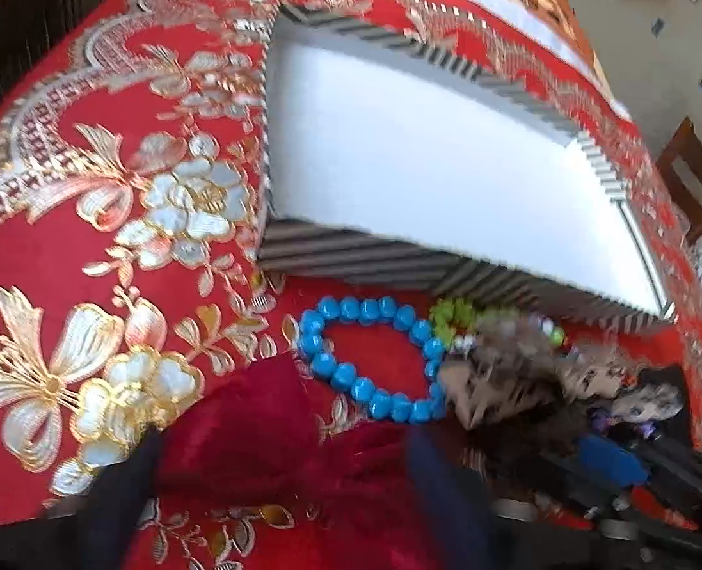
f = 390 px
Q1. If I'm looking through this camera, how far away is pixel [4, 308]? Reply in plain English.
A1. The z-distance from the camera to pixel [4, 308] is 113 mm.

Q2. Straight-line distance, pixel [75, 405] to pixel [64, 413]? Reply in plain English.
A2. The actual distance between pixel [75, 405] and pixel [64, 413] is close to 5 mm.

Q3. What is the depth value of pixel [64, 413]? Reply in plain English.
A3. Pixel [64, 413] appears at a camera distance of 107 mm.

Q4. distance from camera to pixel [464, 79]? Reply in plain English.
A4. The depth at pixel [464, 79] is 311 mm.

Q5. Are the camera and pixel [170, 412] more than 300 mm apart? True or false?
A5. False

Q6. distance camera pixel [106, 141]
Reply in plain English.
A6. The camera sees pixel [106, 141] at a depth of 168 mm.

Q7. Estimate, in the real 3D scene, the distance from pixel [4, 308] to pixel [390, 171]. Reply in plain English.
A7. The straight-line distance between pixel [4, 308] and pixel [390, 171] is 206 mm.

